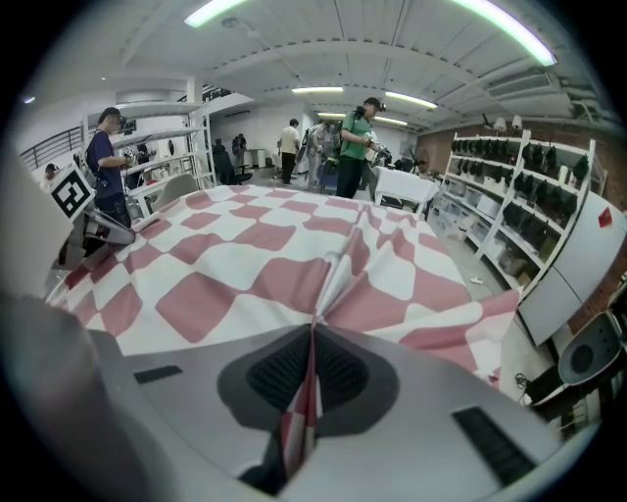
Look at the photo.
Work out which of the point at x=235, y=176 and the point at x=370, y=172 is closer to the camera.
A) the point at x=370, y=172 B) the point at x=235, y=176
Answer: A) the point at x=370, y=172
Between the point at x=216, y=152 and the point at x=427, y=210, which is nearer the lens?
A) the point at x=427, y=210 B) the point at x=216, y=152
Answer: A) the point at x=427, y=210
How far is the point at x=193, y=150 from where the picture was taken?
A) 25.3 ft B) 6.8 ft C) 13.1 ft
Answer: B) 6.8 ft
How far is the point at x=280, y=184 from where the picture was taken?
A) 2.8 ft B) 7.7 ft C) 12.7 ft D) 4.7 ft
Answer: C) 12.7 ft
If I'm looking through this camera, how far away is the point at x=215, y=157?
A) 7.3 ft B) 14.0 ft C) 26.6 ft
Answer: A) 7.3 ft
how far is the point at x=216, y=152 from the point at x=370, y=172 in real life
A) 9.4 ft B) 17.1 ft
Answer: A) 9.4 ft
